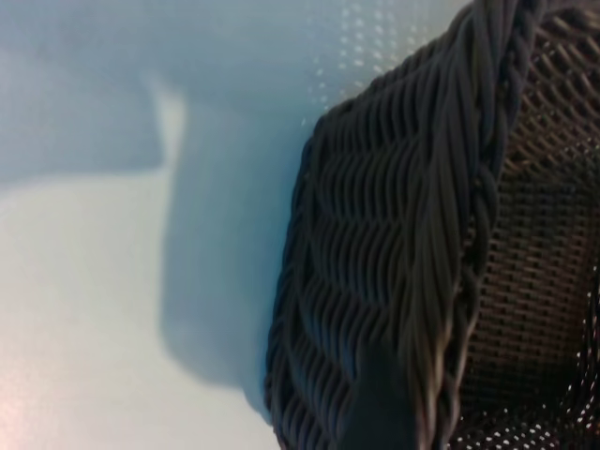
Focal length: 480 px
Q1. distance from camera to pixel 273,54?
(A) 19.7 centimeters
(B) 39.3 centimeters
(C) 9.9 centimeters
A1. A

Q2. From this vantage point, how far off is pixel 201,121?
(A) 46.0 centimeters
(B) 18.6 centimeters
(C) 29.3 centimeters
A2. B

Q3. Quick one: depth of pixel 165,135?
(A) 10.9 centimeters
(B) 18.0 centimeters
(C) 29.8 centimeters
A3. B

